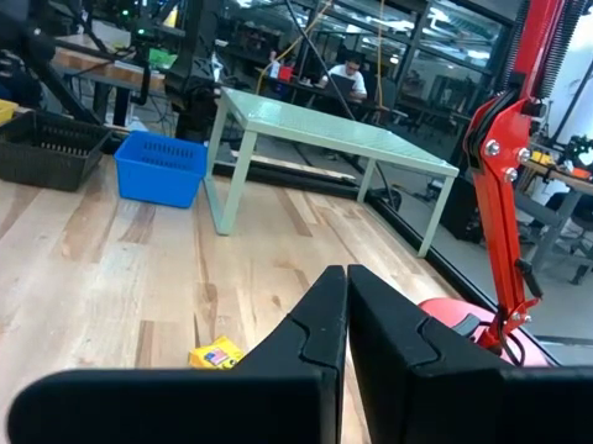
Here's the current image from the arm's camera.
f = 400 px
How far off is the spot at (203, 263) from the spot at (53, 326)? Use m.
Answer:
~0.16m.
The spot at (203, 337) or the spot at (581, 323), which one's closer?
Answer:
The spot at (203, 337).
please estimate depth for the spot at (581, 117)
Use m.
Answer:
~3.60m.
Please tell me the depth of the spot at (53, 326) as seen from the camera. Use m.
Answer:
~0.31m.
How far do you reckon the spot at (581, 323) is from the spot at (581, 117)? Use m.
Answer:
~2.14m.
